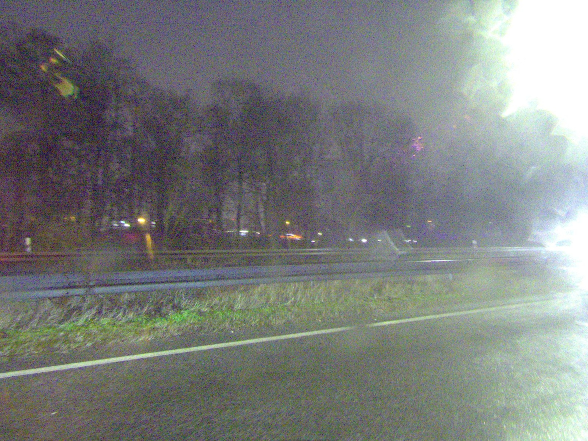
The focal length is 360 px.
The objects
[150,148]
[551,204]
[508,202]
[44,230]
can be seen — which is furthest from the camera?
[508,202]

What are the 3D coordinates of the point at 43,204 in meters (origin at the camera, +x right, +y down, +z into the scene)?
(-15.63, -0.93, 23.14)

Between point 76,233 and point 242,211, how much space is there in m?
14.8

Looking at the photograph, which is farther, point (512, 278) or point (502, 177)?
point (502, 177)

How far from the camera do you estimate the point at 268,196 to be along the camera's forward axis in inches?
1015

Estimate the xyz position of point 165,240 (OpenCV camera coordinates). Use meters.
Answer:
(-7.45, 1.13, 21.37)

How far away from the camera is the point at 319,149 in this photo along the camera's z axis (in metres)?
27.8

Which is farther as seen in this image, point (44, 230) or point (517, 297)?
point (44, 230)

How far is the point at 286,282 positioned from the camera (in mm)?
7022

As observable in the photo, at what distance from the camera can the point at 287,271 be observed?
21.8 ft

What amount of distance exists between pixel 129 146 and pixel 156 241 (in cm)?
2591

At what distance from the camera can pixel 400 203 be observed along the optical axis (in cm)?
4475

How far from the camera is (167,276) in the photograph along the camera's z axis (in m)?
5.72

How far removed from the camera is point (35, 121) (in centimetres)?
2589

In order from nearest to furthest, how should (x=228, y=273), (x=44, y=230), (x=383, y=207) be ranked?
(x=228, y=273)
(x=44, y=230)
(x=383, y=207)

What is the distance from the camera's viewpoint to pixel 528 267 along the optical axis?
1077cm

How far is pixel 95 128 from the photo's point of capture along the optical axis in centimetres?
3653

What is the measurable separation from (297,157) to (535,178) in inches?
2030

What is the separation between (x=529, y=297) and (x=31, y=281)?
29.7ft

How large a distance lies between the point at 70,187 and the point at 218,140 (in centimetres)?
1489

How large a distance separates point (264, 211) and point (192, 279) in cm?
1996

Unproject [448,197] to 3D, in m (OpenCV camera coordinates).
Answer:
(24.18, -3.38, 55.90)

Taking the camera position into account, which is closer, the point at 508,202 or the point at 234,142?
the point at 234,142
